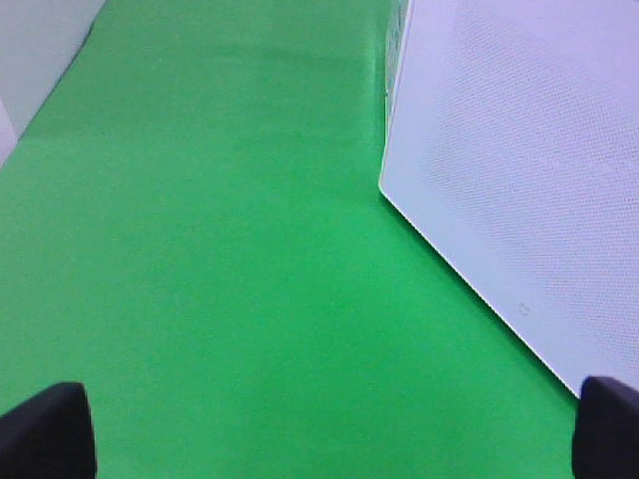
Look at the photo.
Tell the distance of the fingers tips to the green cloth near (318,414).
=> 29.7 cm
